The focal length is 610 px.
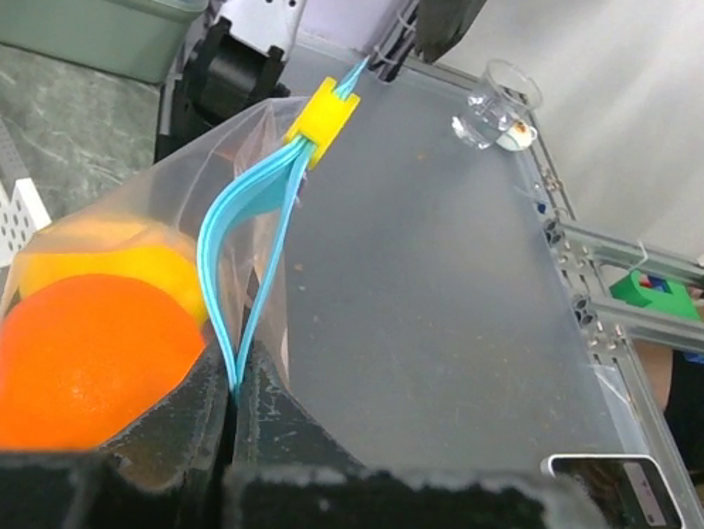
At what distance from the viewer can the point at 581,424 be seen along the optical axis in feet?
2.153

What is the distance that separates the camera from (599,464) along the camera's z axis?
2.035 ft

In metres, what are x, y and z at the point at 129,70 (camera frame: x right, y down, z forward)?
(-0.230, -0.201, 0.610)

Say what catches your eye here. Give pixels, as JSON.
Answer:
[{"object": "yellow slider", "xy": [326, 111]}]

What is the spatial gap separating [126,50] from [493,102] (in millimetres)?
482

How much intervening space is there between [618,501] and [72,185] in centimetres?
58.0

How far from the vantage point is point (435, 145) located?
828mm

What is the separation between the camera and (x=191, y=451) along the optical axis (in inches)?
3.09

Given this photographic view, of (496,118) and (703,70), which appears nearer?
(496,118)

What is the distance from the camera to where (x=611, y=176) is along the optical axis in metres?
1.542

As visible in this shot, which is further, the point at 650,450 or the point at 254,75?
the point at 650,450

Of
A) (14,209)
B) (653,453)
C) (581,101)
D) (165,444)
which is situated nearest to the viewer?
(165,444)

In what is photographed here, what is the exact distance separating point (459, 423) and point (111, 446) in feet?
1.724

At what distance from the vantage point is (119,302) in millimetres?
161

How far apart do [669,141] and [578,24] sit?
52.5 centimetres

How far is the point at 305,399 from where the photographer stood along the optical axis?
19.90 inches

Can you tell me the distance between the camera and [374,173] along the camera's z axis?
2.393 ft

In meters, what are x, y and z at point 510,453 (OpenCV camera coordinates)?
(0.144, 0.175, 0.586)
